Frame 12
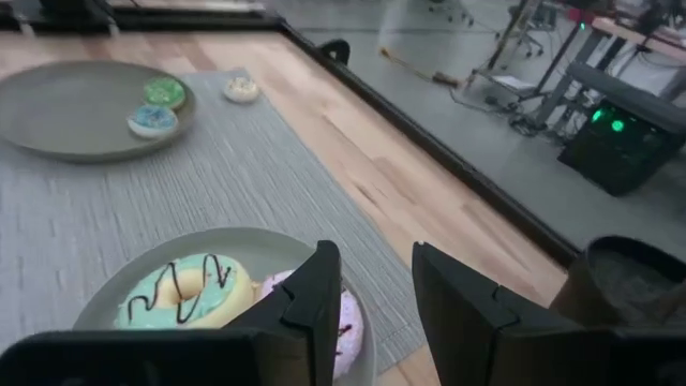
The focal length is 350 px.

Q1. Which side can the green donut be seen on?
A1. left

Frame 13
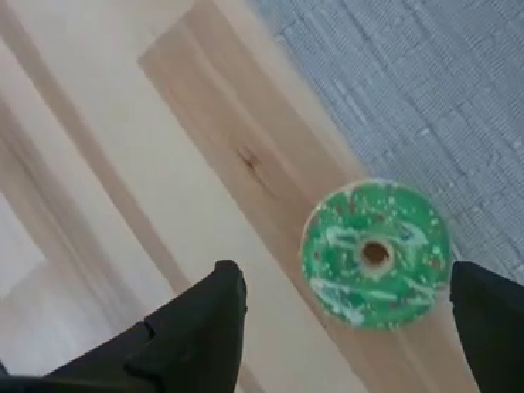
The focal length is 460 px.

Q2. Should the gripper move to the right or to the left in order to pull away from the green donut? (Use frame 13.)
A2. left

